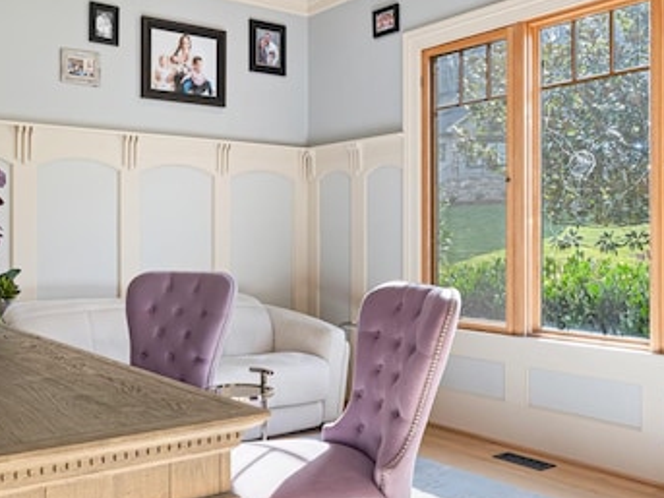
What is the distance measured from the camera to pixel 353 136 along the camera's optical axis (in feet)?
17.6

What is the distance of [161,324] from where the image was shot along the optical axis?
119 inches

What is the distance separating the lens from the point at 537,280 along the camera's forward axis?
438cm

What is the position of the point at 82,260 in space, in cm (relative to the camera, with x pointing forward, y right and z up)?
(442, -162, -7)

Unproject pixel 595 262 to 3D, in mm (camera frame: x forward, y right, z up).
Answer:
(4117, 1395, -77)

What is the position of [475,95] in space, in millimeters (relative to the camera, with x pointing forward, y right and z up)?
(4654, 868, 951)

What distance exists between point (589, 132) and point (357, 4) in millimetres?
2043

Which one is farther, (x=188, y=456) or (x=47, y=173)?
(x=47, y=173)

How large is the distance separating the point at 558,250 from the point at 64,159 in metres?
3.01

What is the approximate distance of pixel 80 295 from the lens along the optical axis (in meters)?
4.41

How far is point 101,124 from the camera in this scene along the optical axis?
14.9ft

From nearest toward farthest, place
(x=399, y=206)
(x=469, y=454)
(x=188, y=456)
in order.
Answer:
(x=188, y=456)
(x=469, y=454)
(x=399, y=206)

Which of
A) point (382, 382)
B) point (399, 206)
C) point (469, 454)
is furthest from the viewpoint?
point (399, 206)

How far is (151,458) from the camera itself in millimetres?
1129

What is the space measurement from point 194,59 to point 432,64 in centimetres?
164

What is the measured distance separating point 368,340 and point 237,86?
11.1 ft

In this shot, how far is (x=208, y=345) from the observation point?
9.39ft

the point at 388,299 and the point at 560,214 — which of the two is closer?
the point at 388,299

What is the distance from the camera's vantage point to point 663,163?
3780 millimetres

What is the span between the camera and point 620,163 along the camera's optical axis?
13.2 feet

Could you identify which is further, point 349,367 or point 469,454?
point 349,367

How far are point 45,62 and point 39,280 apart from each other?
137 centimetres

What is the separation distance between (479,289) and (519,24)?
158 centimetres
